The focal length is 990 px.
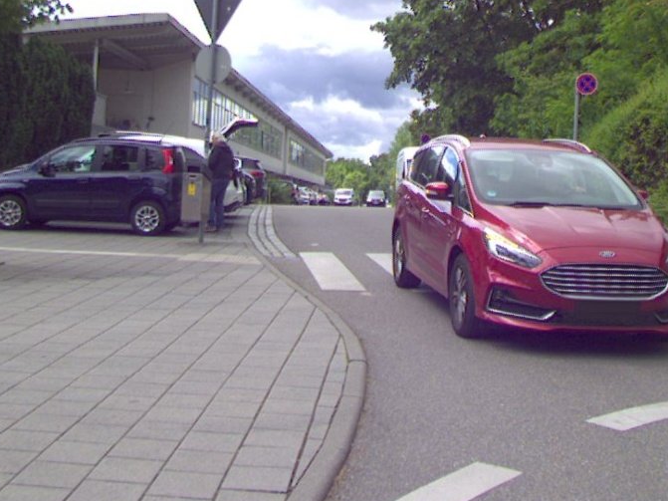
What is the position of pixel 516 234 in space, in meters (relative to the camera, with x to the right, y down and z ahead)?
(1.41, -0.12, 7.70)

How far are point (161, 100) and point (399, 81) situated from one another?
50.1 feet

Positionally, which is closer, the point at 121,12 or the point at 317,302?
the point at 317,302

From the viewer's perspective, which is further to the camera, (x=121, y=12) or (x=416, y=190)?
(x=121, y=12)

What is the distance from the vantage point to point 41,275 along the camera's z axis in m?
10.2

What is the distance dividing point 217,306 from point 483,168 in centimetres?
301

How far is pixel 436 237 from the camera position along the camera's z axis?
30.3 feet

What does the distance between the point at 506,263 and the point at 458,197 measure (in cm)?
130

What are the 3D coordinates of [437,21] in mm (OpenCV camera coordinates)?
(4323, -9161, 40545)

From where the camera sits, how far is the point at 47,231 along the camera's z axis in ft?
50.2

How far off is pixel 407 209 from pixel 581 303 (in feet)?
11.4

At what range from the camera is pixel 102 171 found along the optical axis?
1605 cm

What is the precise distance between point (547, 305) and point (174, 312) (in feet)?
10.1

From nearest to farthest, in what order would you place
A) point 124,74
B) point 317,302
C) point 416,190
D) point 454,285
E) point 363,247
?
point 454,285
point 317,302
point 416,190
point 363,247
point 124,74

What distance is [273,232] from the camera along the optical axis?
17288mm

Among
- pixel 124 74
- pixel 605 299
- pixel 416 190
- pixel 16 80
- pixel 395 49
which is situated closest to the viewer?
pixel 605 299

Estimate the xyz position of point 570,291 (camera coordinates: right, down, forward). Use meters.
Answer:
(1.76, 0.28, 7.42)

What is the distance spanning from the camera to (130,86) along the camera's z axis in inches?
2058

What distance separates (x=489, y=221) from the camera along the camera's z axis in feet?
26.2

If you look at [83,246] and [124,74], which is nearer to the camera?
[83,246]

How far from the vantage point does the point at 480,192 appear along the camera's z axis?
27.3 ft

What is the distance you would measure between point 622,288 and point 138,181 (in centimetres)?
1022

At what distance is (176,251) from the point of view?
517 inches
